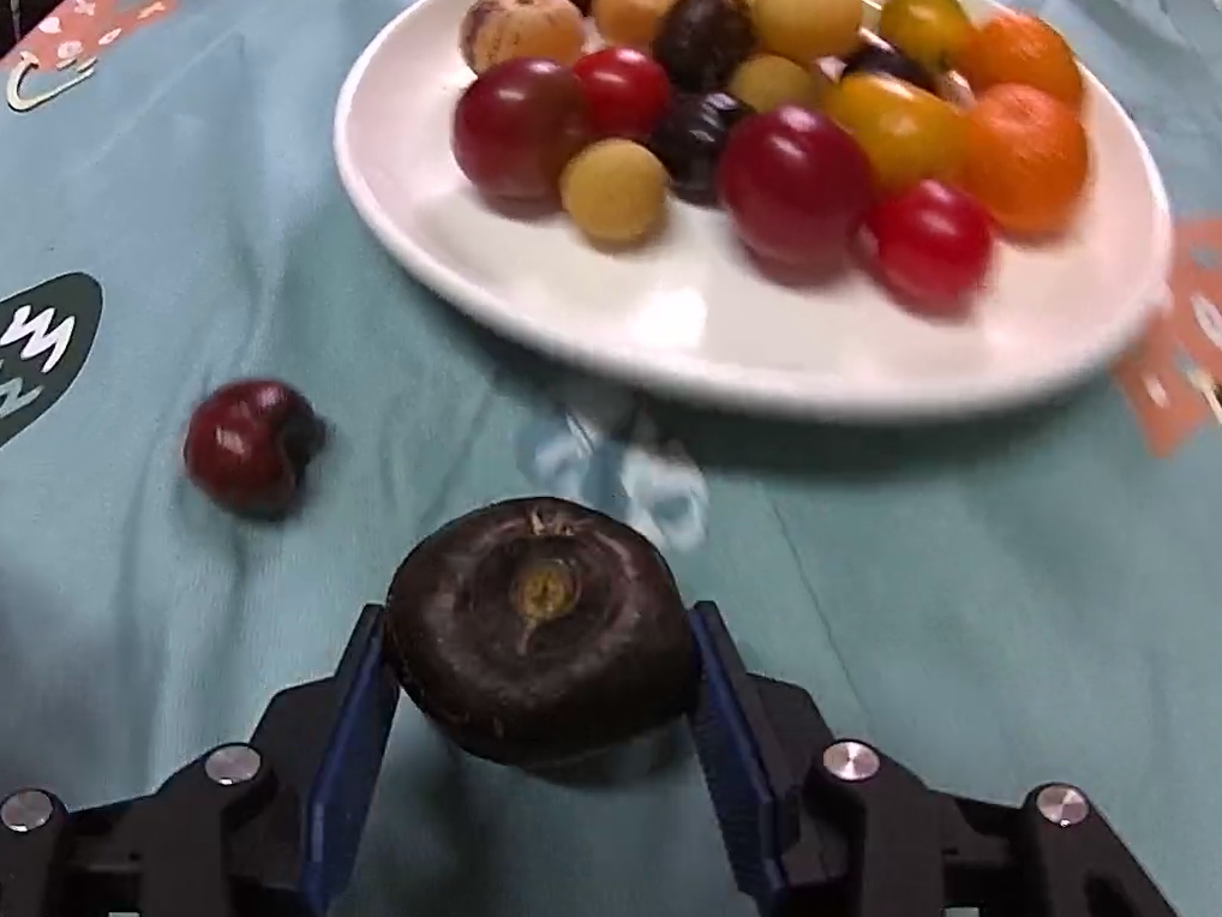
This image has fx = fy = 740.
If a background remover erased everything farther away than the nearer of the red tomato at column 924, row 239 and the dark wrinkled fruit at column 538, row 629, would the red tomato at column 924, row 239 be erased?
Answer:
Yes.
If you index the photo as a matrix with rows counted from the top, does the red tomato at column 924, row 239 sit in a later row than the dark wrinkled fruit at column 538, row 629?
Answer:
No.
Which side of the frame, right or left, would you cut away to lose the red tomato at column 924, row 239 while keeping the dark wrinkled fruit at column 538, row 629?
Answer:
Right.
If this image loads line by line from the top down, which of the red tomato at column 924, row 239 or the dark wrinkled fruit at column 538, row 629 appears on screen first?
Answer:
The red tomato.
Which way, right or left in the camera's view, would the red tomato at column 924, row 239 move if kicked on the side turned away from the dark wrinkled fruit at column 538, row 629?
Answer:
Left.
